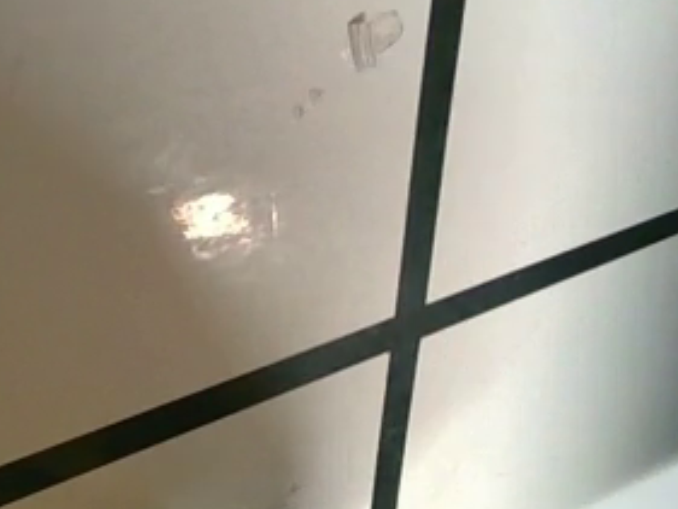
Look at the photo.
- distance camera the point at 232,322
No need to be exact. Write numbers in words.
- Seventy-nine millimetres
- From where this photo was taken, how far away is the point at 293,201? No need to be exact. Write numbers in words.
- Seventy-eight millimetres
- Camera distance of the point at 129,425? No need to be exact. Write numbers in words.
- Seventy-seven millimetres
- Estimate the camera's range to the point at 522,167. No need to be exact. Write numbers in words.
- Ninety-five millimetres
- Which is nearest the camera out of the point at 597,384 and the point at 266,100?
- The point at 266,100
- i need the depth for the point at 377,370
No need to be exact. Write numbers in words.
- Ninety-four millimetres
